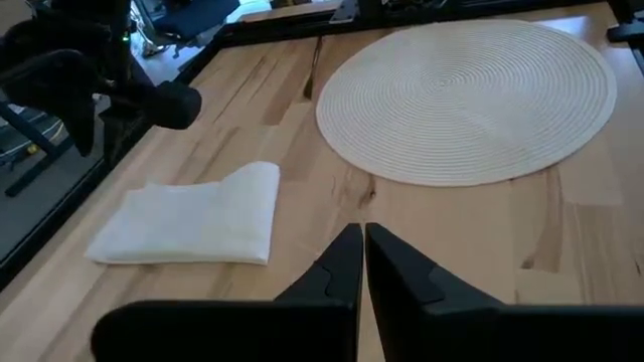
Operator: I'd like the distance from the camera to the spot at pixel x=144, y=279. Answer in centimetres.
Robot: 37.5 centimetres.
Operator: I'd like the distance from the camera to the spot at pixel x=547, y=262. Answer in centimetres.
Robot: 28.1 centimetres.
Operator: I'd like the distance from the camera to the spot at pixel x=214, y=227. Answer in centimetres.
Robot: 40.1 centimetres.
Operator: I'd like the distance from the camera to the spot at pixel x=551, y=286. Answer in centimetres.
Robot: 26.8 centimetres.
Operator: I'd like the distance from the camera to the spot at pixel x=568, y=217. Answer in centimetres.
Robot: 30.3 centimetres.
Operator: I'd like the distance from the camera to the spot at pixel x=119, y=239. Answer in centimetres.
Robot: 43.0 centimetres.
